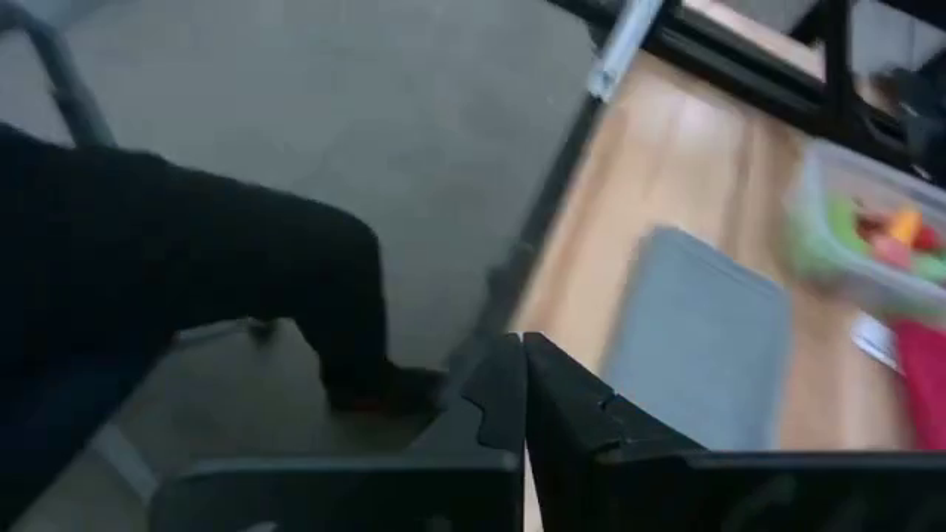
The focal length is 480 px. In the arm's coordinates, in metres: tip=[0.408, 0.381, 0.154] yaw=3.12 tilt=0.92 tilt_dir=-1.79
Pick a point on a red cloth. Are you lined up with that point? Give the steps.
Red cloth: at (921, 340)
Where the gripper would land if lowered vertically: (413, 462)
Gap right in the image ≈ 0.377 m
Gap up in the image ≈ 0.098 m
Image right, in the arm's axes = (cos(yaw), sin(yaw)) = (cos(3.12), sin(3.12)) = (-1.000, 0.022)
Image up, in the arm's axes = (-sin(yaw), cos(yaw)) = (-0.022, -1.000)
Move = gap right * image right + gap up * image up = 0.377 * (-1.000, 0.022) + 0.098 * (-0.022, -1.000) = (-0.379, -0.090) m
New position = tip + move = (0.408, 0.381) + (-0.379, -0.090) = (0.029, 0.291) m
Length of the move = sqrt((-0.379)^2 + (-0.090)^2) = 0.390 m
Lined up (within 0.02 m)? 0.390 >= 0.02, so no
